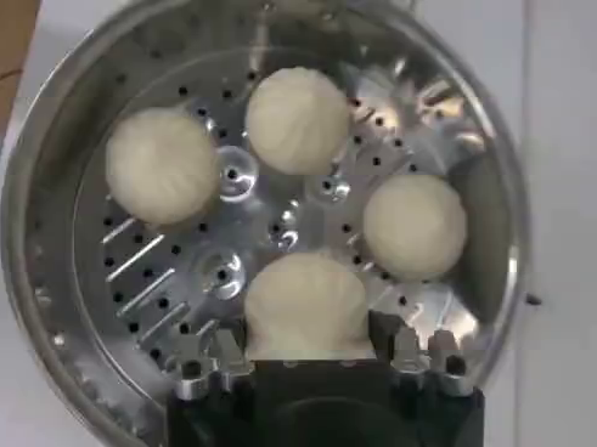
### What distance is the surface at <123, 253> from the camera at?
27 centimetres

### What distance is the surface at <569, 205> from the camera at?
47 centimetres

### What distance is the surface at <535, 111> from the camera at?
50 centimetres

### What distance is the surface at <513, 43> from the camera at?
53 centimetres

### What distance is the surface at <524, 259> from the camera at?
24 centimetres

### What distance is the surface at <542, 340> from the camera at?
44 centimetres

